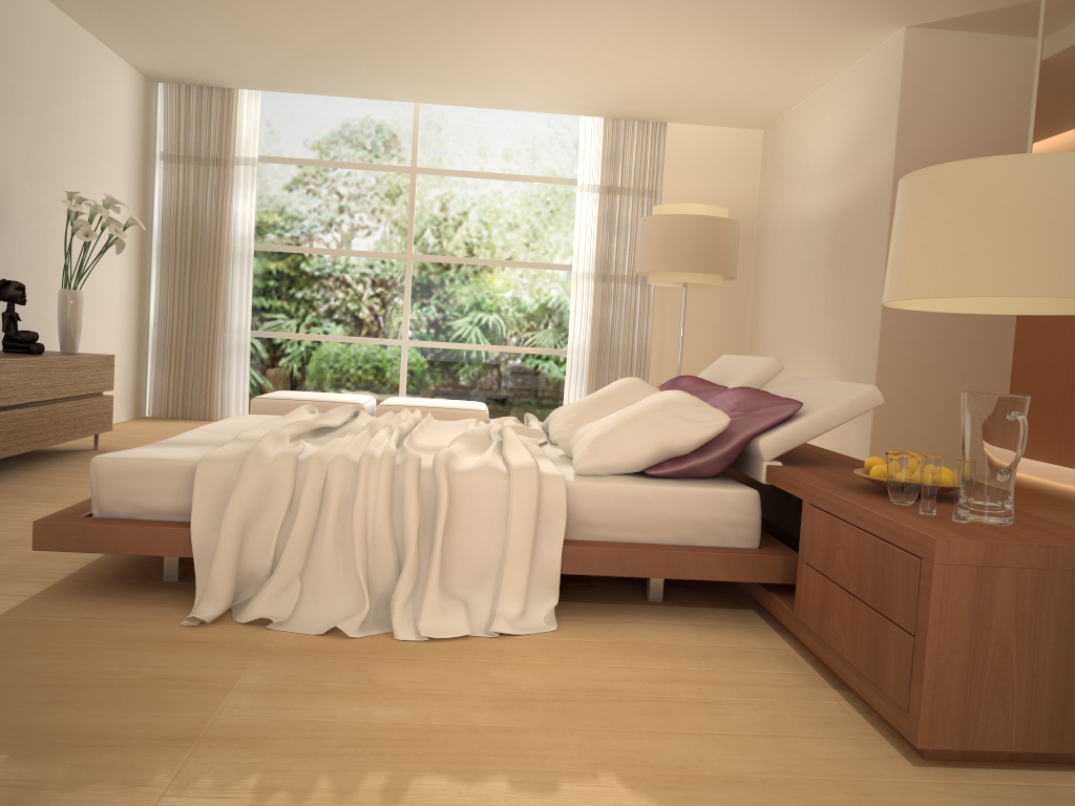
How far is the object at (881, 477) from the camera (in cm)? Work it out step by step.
Edges: (865, 468), (954, 480)
Actual size ~ 27.1 cm
Size in the image = sqrt((954 - 865)**2 + (480 - 468)**2) = 90 px
Focal length ~ 930 px
Depth = focal length * actual size / size in the image = 930 * 27.1 / 90 = 280.0 cm
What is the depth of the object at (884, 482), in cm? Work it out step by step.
Edges: (854, 473), (953, 491)
Actual size ~ 30.3 cm
Size in the image = sqrt((953 - 854)**2 + (491 - 473)**2) = 101 px
Depth = focal length * actual size / size in the image = 930 * 30.3 / 101 = 279.0 cm
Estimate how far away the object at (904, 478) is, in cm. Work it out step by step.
Edges: (904, 451), (901, 505)
Actual size ~ 15.0 cm
Size in the image = sqrt((904 - 901)**2 + (505 - 451)**2) = 54 px
Depth = focal length * actual size / size in the image = 930 * 15.0 / 54 = 258.3 cm
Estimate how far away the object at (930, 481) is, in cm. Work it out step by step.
Edges: (932, 455), (928, 515)
Actual size ~ 15.7 cm
Size in the image = sqrt((932 - 928)**2 + (515 - 455)**2) = 60 px
Depth = focal length * actual size / size in the image = 930 * 15.7 / 60 = 243.3 cm
